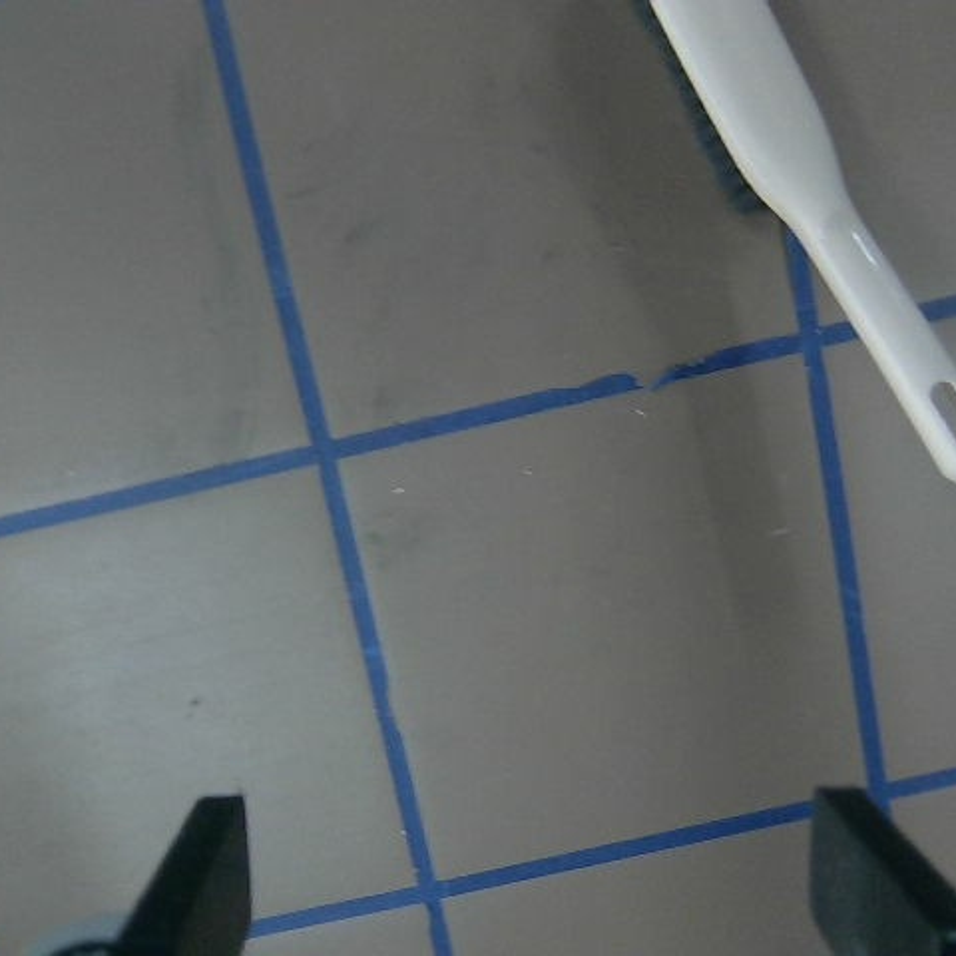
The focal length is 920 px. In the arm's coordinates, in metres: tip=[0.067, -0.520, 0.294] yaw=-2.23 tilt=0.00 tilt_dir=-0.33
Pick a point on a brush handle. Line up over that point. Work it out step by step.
Brush handle: pixel (945, 413)
Where the gripper would land: (483, 541)
Offset right in the picture ≈ 0.184 m
Offset up in the picture ≈ 0.061 m
Picture right, in the arm's axes = (cos(yaw), sin(yaw)) = (cos(-2.23), sin(-2.23)) = (-0.612, -0.790)
Picture up, in the arm's axes = (-sin(yaw), cos(yaw)) = (0.790, -0.612)
Move = offset right × picture right + offset up × picture up = 0.184 × (-0.612, -0.790) + 0.061 × (0.790, -0.612) = (-0.064, -0.183) m
Goal = tip + move = (0.067, -0.520) + (-0.064, -0.183) = (0.003, -0.703) m
Length of the move = √((-0.064)² + (-0.183)²) = 0.194 m
Lined up already (within 0.02 m)? 0.194 ≥ 0.02, so no
